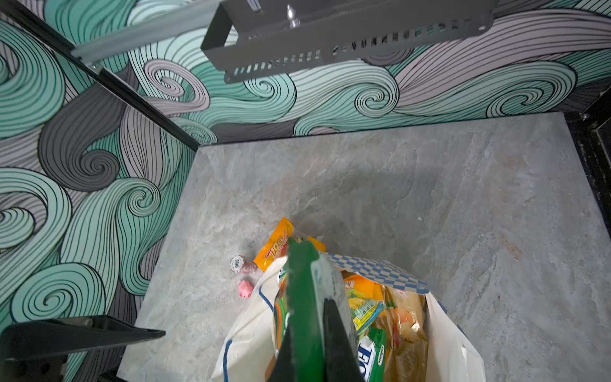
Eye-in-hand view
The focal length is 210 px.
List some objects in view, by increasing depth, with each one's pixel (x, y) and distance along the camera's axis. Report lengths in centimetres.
- white shopping bag: [248, 349]; 31.1 cm
- yellow green snack packet: [364, 310]; 32.5 cm
- brown food packet: [407, 351]; 37.4 cm
- orange snack packet: [373, 290]; 39.0 cm
- orange snack packet: [276, 247]; 52.0 cm
- pink candy: [246, 289]; 55.1 cm

